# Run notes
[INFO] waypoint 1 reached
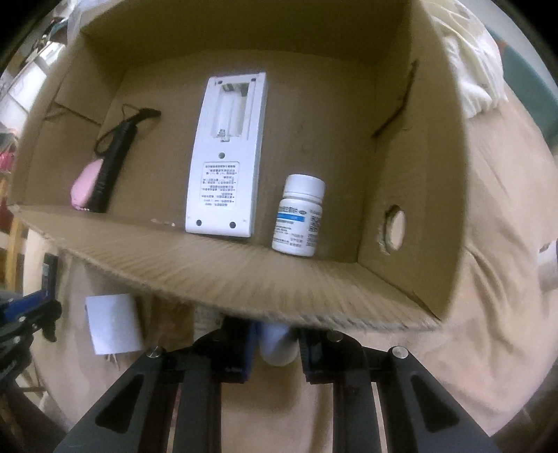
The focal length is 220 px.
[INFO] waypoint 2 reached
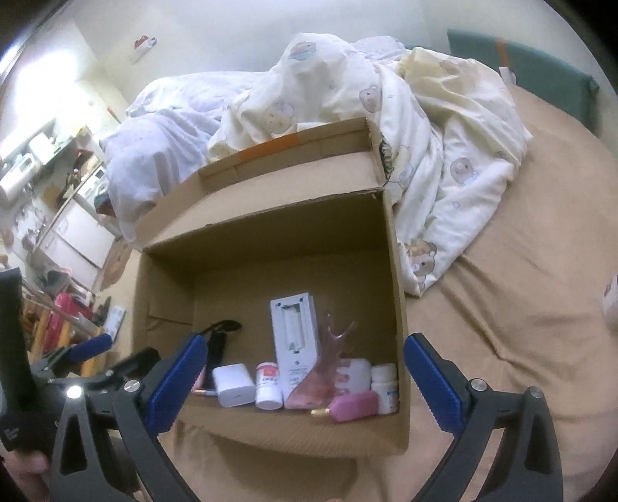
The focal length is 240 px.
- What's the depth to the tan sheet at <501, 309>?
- 188 mm.
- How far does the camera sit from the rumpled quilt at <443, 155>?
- 277 mm.
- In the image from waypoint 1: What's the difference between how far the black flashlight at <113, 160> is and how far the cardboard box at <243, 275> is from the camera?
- 66 mm.
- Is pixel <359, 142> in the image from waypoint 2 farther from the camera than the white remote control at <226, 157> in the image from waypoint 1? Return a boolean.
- True
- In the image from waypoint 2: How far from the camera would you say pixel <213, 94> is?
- 630 mm.
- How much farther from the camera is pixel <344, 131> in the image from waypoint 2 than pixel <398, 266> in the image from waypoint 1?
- 199 mm.
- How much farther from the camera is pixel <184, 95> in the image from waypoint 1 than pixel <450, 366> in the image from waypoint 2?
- 68 mm.
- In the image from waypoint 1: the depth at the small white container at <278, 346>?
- 97 mm.
